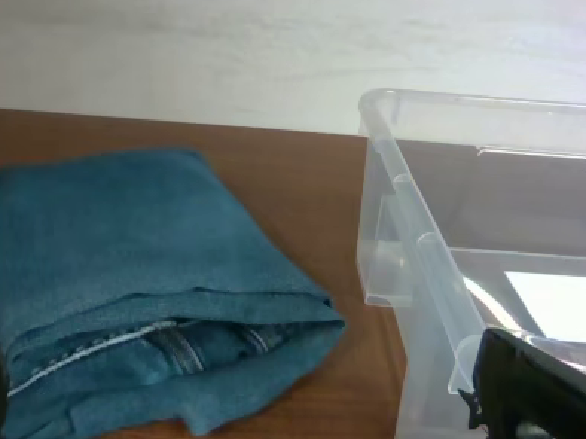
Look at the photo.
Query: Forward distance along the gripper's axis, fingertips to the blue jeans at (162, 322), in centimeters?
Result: approx. 13.4 cm
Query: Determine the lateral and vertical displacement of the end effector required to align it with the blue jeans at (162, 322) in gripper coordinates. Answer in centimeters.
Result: left: 4.5 cm / down: 11.0 cm
